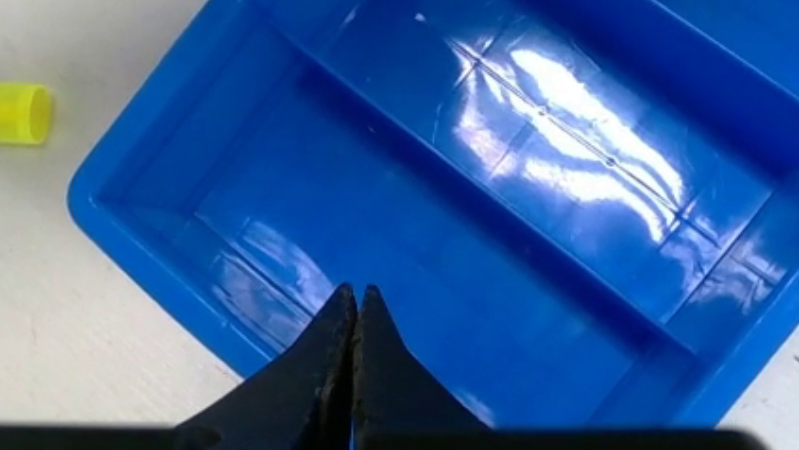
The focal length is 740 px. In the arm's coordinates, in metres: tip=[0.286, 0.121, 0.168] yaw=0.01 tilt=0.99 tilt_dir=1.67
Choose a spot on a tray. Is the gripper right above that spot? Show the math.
Tray: at (599, 40)
Going straight down, the gripper lands at: (423, 299)
Offset right in the image ≈ 0.071 m
Offset up in the image ≈ 0.102 m
Image right, in the arm's axes = (cos(yaw), sin(yaw)) = (cos(0.01), sin(0.01)) = (1.000, 0.010)
Image up, in the arm's axes = (-sin(yaw), cos(yaw)) = (-0.010, 1.000)
Move = offset right × image right + offset up × image up = 0.071 × (1.000, 0.010) + 0.102 × (-0.010, 1.000) = (0.070, 0.103) m
New position = tip + move = (0.286, 0.121) + (0.070, 0.103) = (0.356, 0.224) m
Length of the move = √(0.070² + 0.103²) = 0.125 m
Lined up (within 0.02 m)? 0.125 ≥ 0.02, so no
